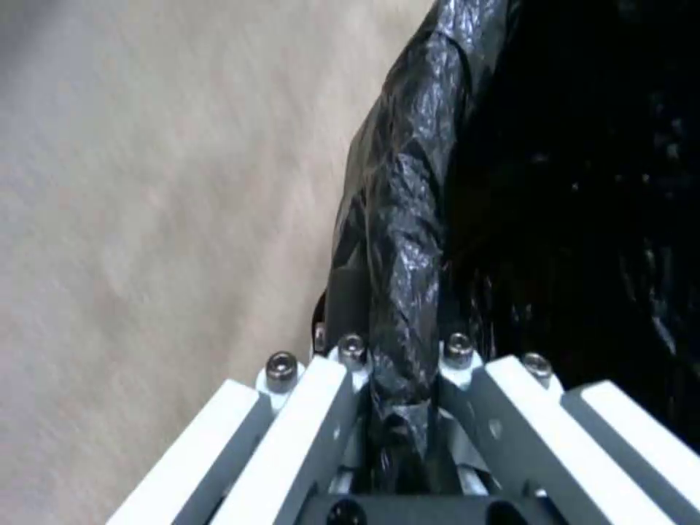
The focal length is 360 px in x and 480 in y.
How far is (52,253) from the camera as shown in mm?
350

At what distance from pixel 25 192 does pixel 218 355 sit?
228mm

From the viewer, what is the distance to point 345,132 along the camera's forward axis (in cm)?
48.6

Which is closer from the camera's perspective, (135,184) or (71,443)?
(71,443)

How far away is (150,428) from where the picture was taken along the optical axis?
0.338m

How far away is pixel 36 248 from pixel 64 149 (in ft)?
0.281

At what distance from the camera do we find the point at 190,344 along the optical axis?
365mm

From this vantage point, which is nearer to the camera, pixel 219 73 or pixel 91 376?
pixel 91 376

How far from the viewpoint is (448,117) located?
0.119 meters

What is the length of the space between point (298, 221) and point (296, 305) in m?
0.079

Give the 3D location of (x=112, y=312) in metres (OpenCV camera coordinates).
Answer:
(-0.237, 0.036, 0.353)

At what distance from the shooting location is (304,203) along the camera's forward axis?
442mm

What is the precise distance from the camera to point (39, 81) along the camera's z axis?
388 millimetres

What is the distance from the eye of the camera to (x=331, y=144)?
0.475 metres

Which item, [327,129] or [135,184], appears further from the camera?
[327,129]

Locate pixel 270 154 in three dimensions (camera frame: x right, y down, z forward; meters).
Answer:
(-0.100, -0.102, 0.447)

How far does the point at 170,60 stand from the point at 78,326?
0.259 meters
